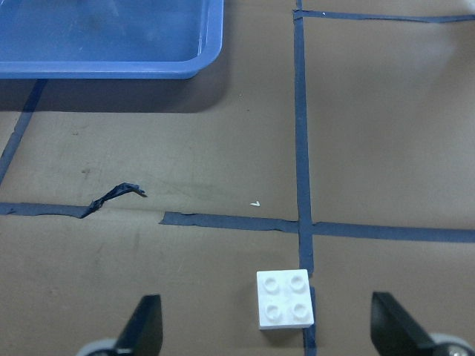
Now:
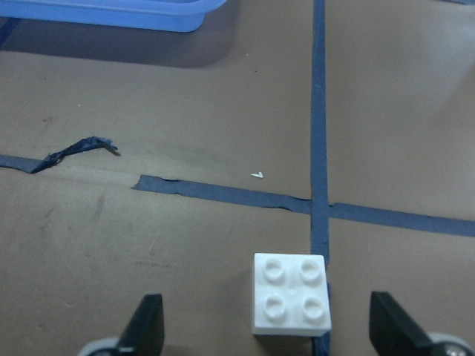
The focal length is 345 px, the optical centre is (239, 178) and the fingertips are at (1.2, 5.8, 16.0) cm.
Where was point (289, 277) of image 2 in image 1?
[282, 288]
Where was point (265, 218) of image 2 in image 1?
[263, 239]
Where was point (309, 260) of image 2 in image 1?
[297, 274]
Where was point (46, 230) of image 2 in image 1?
[99, 263]
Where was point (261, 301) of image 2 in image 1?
[263, 307]
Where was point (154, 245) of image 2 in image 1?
[181, 268]
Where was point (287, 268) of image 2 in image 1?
[281, 281]
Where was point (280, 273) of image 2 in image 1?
[275, 286]
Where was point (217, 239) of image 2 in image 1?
[228, 259]
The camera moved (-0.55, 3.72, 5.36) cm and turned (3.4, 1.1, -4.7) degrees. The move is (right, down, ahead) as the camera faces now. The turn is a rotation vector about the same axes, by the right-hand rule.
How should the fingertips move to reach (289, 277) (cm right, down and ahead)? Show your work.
Match in image 1: (282, 288)
Lens distortion: small
Without the rotation = (282, 288) rotated by (-3.4, -1.1, 4.7) degrees = (266, 314)
Shift in y = 314 - 277 = 37 px
Pixels from centre = 314 - 178 = 136 px
Depth = (focal length · move down - pixels from centre · move ahead) / shift = (345 · 3.72 - 136 · 5.36) / 37 = (1283.4 - 728.96) / 37 = 554.44 / 37 = 15.0 cm
Right of the camera = (x - centre x) · depth / focal length = (289 - 239) · 15.0 / 345 = 2.2 cm
Down from the camera = (y - centre y) · depth / focal length = (277 - 178) · 15.0 / 345 = 4.3 cm
From the fingertips = (right, down, depth) - fingertips = (2.2, 4.3, 15.0) - (1.2, 5.8, 16.0) = (1.0, -1.5, -1.0) cm
Would closing now pinch that exact spot? maybe
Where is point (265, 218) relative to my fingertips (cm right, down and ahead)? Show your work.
Match in image 1: (263, 239)
Lens distortion: small
Without the rotation = (263, 239) rotated by (-3.4, -1.1, 4.7) degrees = (251, 262)
Shift in y = 262 - 218 = 44 px
Pixels from centre = 262 - 178 = 84 px
Depth = (focal length · move down - pixels from centre · move ahead) / shift = (345 · 3.72 - 84 · 5.36) / 44 = (1283.4 - 450.24) / 44 = 833.16 / 44 = 18.9 cm
Right of the camera = (x - centre x) · depth / focal length = (265 - 239) · 18.9 / 345 = 1.4 cm
Down from the camera = (y - centre y) · depth / focal length = (218 - 178) · 18.9 / 345 = 2.2 cm
From the fingertips = (right, down, depth) - fingertips = (1.4, 2.2, 18.9) - (1.2, 5.8, 16.0) = (0.2, -3.6, 2.9) cm
Would closing now pinch that exact spot? no
